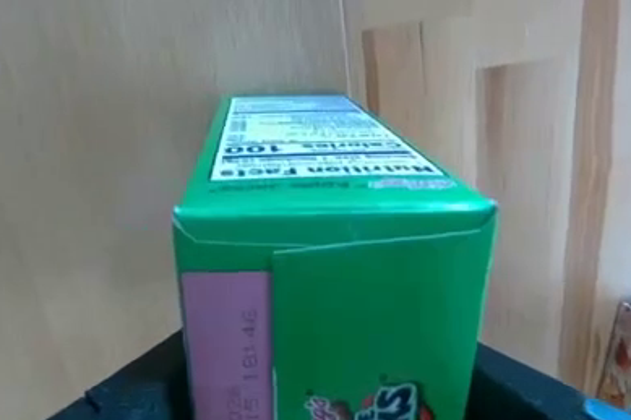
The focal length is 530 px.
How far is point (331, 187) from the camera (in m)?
0.076
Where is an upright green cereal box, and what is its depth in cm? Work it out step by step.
Position in the image: (331, 344)
Edge pixels: (184, 325), (480, 325)
Span in the image = 480 - 184 = 296 px
True span ≈ 4.2 cm
Distance = focal length × true span / span in the image = 530 × 4.2 / 296 = 7.5 cm
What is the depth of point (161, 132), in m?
0.181
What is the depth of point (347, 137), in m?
0.107
